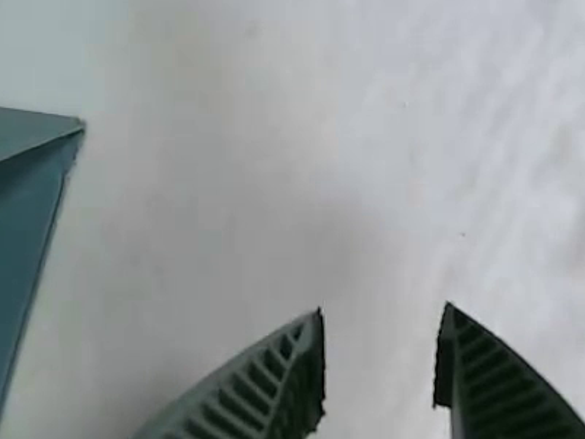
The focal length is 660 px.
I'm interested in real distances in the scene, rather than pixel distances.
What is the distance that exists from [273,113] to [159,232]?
5.0cm

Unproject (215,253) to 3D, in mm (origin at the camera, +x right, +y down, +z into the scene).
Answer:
(-23, 10, 197)

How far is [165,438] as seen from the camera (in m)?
0.10

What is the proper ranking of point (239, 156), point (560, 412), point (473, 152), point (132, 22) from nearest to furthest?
point (560, 412) < point (473, 152) < point (239, 156) < point (132, 22)

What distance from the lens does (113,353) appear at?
0.660ft

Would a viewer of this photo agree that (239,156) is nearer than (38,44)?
Yes

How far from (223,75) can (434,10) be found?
6.7 cm

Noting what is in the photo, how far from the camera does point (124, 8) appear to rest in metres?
0.22

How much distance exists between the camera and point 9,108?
23.0cm

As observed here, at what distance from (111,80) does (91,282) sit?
65 millimetres

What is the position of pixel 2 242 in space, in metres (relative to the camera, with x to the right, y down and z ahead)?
(-0.091, 0.007, 0.220)

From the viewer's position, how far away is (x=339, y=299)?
0.18 meters

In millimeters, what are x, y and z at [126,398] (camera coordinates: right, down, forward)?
(-47, 51, 197)

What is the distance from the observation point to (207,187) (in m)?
0.20

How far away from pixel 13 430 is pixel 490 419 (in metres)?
0.16

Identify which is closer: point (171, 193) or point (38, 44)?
point (171, 193)

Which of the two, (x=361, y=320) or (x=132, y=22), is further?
(x=132, y=22)

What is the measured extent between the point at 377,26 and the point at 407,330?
90mm

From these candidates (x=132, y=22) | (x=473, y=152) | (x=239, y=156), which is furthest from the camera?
(x=132, y=22)

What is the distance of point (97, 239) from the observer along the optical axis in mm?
210

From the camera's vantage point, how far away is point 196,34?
21.3 cm

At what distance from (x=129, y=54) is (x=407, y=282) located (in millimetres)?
117

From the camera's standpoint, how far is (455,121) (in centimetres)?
18.2
